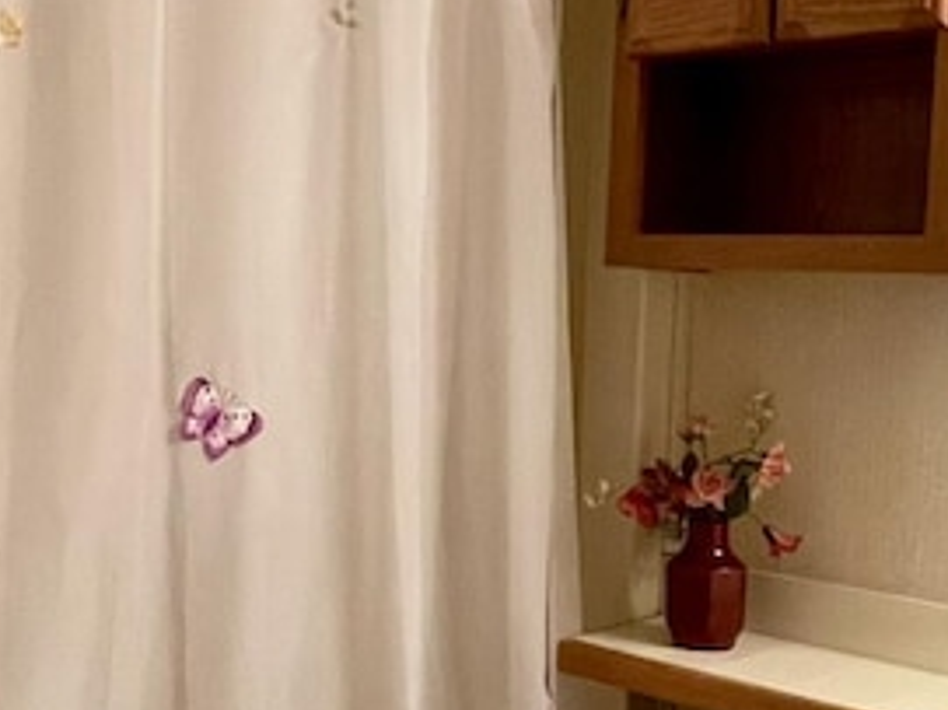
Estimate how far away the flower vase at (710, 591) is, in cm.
180.0
